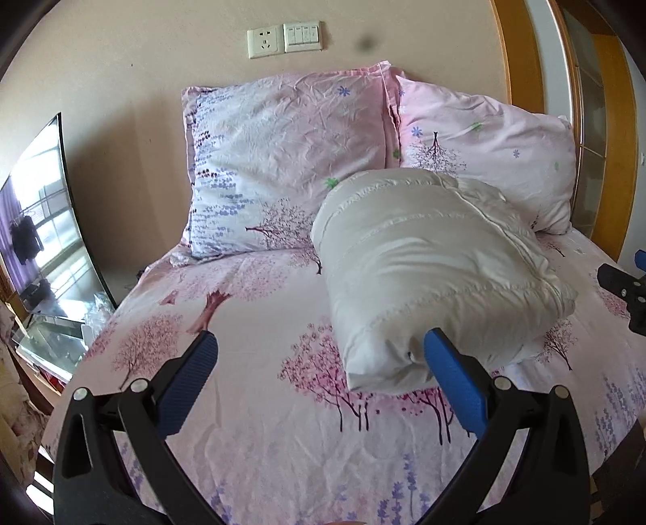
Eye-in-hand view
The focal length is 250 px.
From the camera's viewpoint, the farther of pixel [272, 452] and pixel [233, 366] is pixel [233, 366].
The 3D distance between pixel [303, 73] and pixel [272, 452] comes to 60 cm.
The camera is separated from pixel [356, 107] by 42 cm.
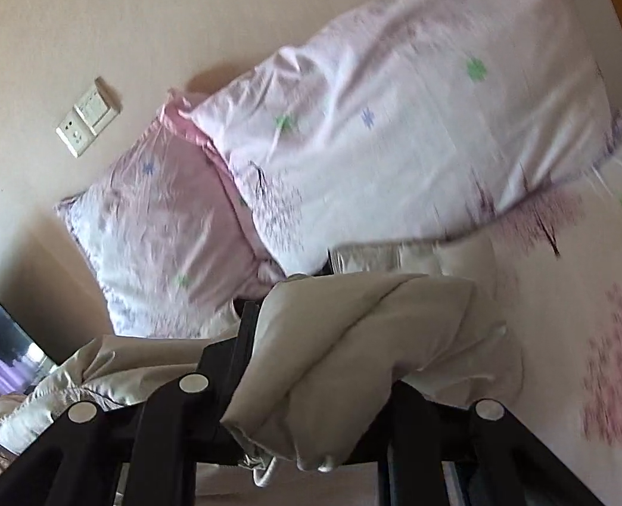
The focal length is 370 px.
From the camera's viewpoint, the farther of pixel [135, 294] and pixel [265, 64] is pixel [135, 294].
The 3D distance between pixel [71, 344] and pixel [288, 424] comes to 135 cm.
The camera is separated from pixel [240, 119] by 45 cm.
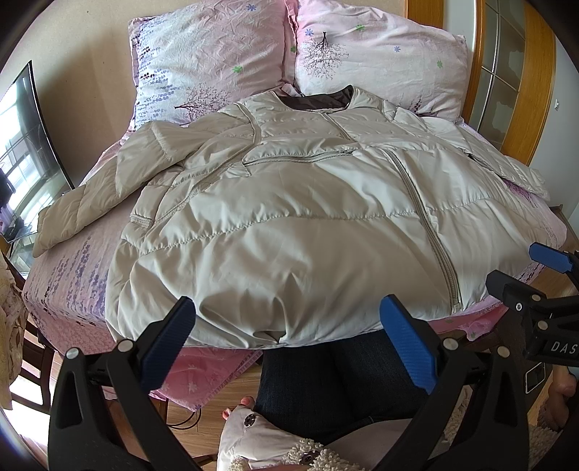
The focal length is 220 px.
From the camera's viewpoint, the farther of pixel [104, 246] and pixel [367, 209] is pixel [104, 246].
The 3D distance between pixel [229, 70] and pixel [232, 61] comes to 3 cm.
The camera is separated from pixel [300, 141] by 25 cm.
